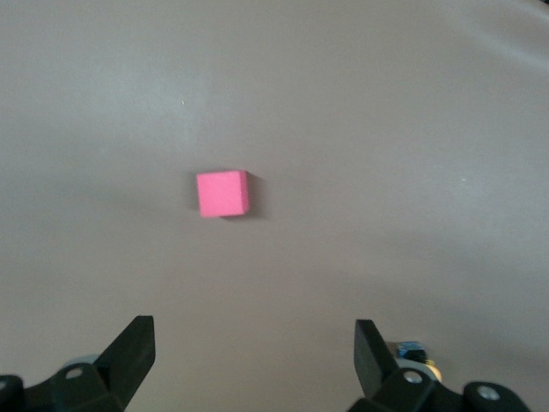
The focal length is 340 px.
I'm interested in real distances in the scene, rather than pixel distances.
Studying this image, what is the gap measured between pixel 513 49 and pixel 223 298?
559mm

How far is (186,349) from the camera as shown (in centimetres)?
55.5

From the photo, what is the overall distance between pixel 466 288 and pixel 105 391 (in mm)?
545

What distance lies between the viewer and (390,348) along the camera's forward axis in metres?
0.530

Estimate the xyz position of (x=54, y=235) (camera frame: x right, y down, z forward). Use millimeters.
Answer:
(-358, 48, 551)

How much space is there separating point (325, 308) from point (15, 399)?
47.3 centimetres

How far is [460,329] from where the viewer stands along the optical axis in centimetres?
51.9

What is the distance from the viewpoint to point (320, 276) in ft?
1.727

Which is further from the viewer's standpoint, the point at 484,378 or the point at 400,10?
the point at 484,378

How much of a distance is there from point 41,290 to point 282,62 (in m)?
0.535

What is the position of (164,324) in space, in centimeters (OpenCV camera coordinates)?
(-17.8, 19.3, 55.3)

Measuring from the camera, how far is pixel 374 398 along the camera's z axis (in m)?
0.090

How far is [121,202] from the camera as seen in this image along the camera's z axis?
53.7 cm

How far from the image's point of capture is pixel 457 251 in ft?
1.666

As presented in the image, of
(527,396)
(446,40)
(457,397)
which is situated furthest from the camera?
(527,396)

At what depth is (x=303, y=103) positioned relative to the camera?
0.502 metres

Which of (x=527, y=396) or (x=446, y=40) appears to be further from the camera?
(x=527, y=396)

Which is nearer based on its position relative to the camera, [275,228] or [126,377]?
[126,377]

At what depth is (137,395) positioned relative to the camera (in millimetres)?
570

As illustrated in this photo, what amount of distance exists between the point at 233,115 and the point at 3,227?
421 millimetres

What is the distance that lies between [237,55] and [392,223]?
0.339 m

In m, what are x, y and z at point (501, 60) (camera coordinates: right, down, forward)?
(0.319, -0.205, 0.476)

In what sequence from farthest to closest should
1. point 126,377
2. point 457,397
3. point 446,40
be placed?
point 446,40 > point 126,377 > point 457,397
